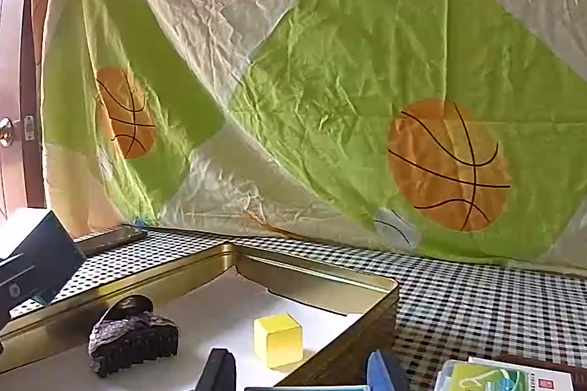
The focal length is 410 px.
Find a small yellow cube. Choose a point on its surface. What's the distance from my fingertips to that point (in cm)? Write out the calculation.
Where the fingertips would meet: pixel (302, 367), depth ≈ 12.9 cm
Small yellow cube: pixel (278, 334), depth ≈ 28.5 cm
Ahead = object depth - fingertip depth = 28.5 - 12.9 = 15.6 cm
Right of the fingertips ≈ -1.6 cm
Down from the fingertips ≈ 2.0 cm
Straight-line distance = sqrt(ahead^2 + right^2 + down^2) = sqrt(15.6^2 + (-1.6)^2 + 2.0^2) = 15.8 cm
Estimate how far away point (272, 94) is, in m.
0.523
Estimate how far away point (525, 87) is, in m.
0.401
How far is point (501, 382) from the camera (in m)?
0.195
